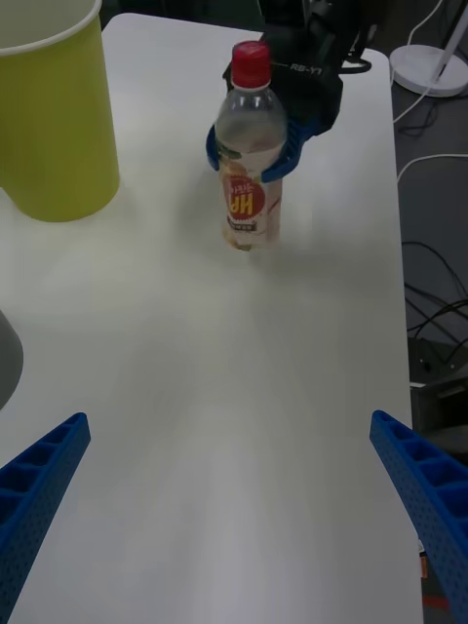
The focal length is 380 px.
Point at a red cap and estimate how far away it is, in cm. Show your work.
Pixel: (249, 63)
Edge pixels: (231, 64), (269, 64)
Size in the image = 269 − 231 = 38 px
Real size ≈ 2.8 cm
Distance = focal length × real size ÷ size in the image = 380 × 2.8 ÷ 38 = 28.0 cm
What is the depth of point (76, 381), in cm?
41.2
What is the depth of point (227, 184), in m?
0.36
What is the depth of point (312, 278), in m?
0.48
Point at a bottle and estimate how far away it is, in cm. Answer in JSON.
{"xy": [251, 129], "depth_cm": 31.0}
